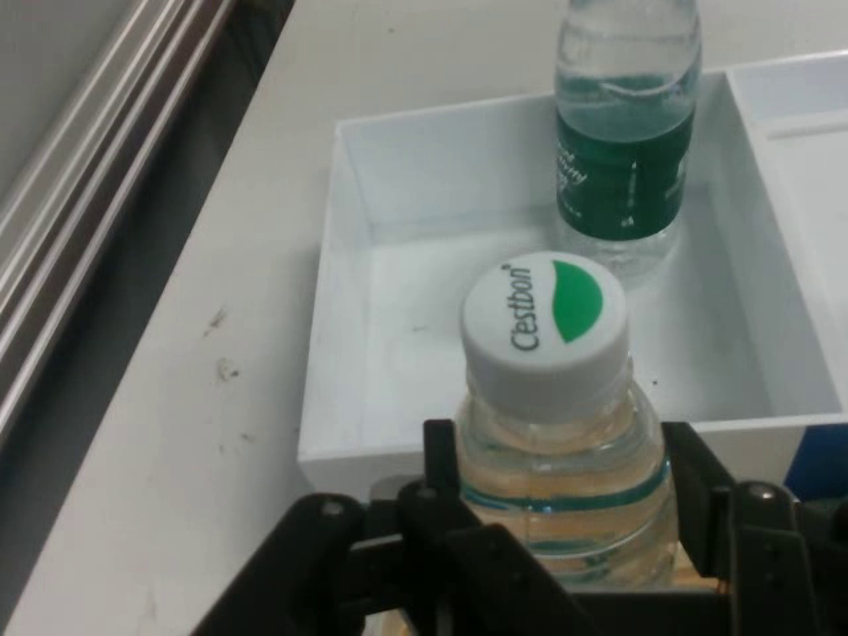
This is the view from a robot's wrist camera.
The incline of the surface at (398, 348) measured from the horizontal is 1 degree.
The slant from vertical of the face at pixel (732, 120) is 3 degrees.
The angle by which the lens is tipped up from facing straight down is 39 degrees.
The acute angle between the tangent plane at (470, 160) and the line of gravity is 1 degree.
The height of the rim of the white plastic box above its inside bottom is 7.8 cm.
